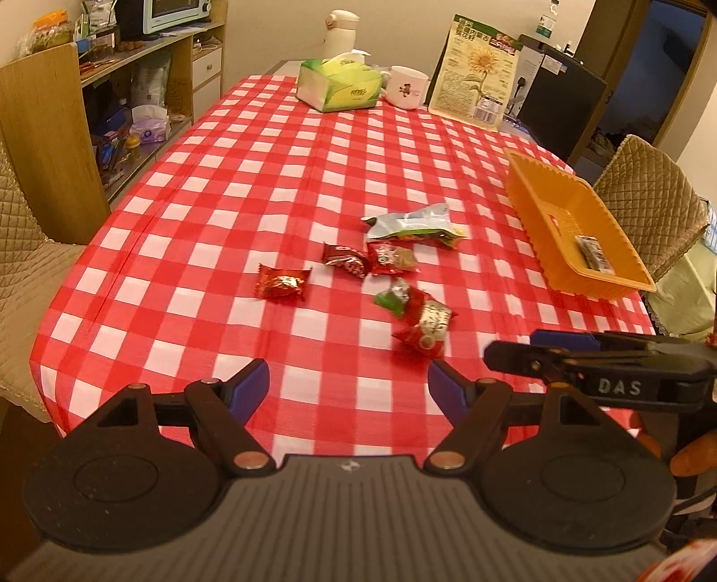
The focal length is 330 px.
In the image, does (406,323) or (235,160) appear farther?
(235,160)

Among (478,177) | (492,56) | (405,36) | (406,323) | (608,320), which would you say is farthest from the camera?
(405,36)

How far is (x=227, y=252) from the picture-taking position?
12.17 inches

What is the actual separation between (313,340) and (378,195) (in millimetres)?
230

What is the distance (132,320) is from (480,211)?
0.44m

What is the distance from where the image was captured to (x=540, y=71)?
85.2 centimetres

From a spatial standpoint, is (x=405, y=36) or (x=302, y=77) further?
(x=405, y=36)

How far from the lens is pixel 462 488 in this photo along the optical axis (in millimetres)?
51

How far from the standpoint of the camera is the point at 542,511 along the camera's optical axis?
1.57 inches

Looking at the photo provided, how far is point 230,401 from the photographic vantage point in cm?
9.5

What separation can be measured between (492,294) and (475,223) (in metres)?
0.12

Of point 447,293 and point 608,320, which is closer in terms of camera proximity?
point 447,293

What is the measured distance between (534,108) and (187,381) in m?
1.29

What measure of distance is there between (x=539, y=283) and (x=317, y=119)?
1.450ft

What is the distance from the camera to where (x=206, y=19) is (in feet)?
3.24

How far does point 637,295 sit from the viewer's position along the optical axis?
435mm

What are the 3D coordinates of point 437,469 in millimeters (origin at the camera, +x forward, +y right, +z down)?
(57, 17, 37)

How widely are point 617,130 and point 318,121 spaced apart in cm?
406.3

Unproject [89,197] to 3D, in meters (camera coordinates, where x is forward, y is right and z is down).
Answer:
(0.681, -0.704, -0.231)

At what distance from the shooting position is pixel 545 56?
0.81 metres

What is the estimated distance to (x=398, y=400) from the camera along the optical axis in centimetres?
25.1

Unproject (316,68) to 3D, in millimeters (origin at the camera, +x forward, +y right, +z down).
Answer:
(521, -60, -393)

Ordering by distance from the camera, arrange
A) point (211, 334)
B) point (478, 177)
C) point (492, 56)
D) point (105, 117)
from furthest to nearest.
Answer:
point (105, 117), point (492, 56), point (478, 177), point (211, 334)
